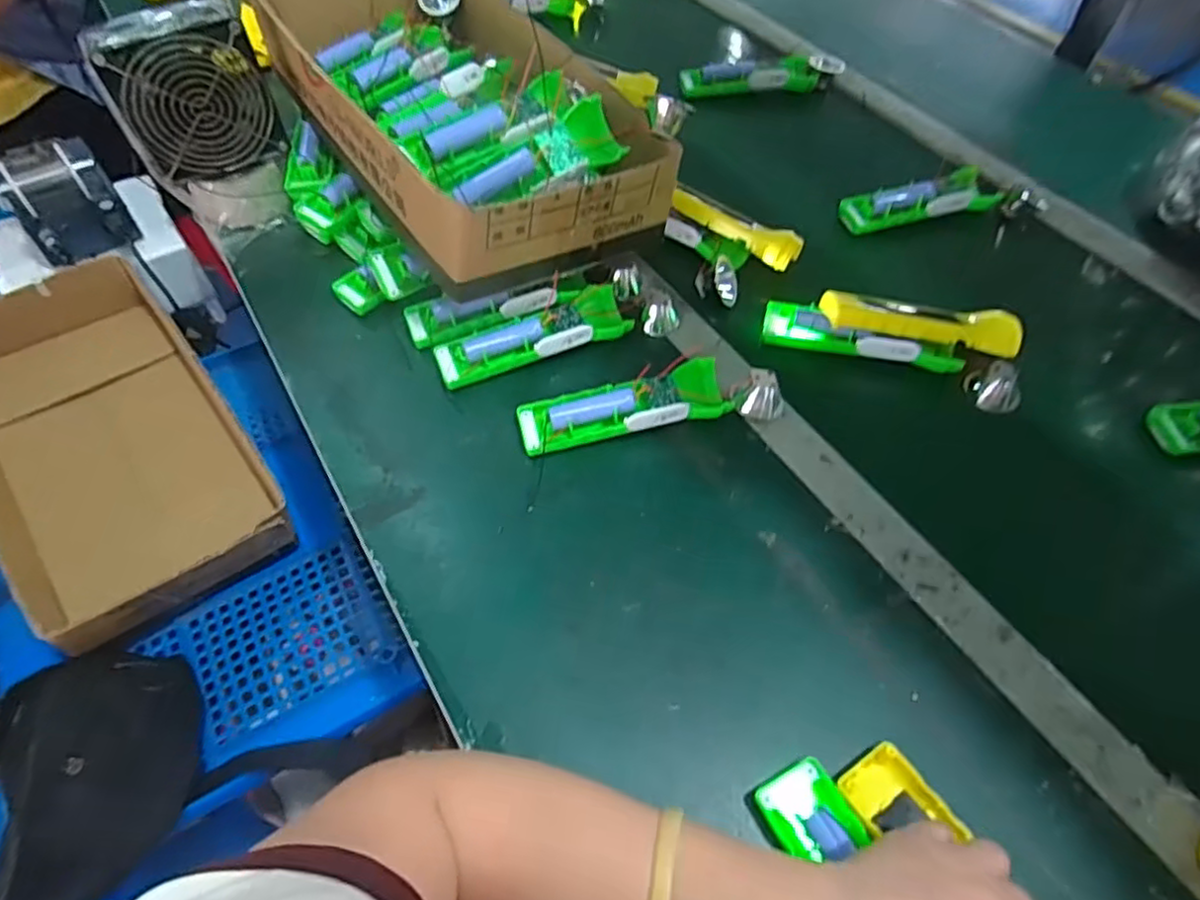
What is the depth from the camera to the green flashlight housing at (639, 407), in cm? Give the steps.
Opposite edges: (519, 430), (720, 385)
Actual size across the view ≈ 16.2 cm
Apparent size = √((720 - 519)² + (430 - 385)²) = 206 px
Focal length ≈ 670 px
Depth = focal length · actual size / apparent size = 670 · 16.2 / 206 = 52.7 cm
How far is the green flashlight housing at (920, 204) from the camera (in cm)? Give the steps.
Opposite edges: (840, 223), (1002, 191)
Actual size across the view ≈ 17.4 cm
Apparent size = √((1002 - 840)² + (223 - 191)²) = 165 px
Depth = focal length · actual size / apparent size = 670 · 17.4 / 165 = 70.7 cm
